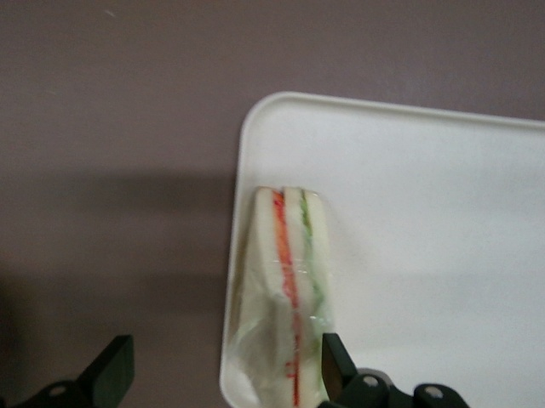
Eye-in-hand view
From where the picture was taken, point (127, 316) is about 0.278 m away.
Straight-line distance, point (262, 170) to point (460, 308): 0.200 m.
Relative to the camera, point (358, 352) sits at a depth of 0.280 m.
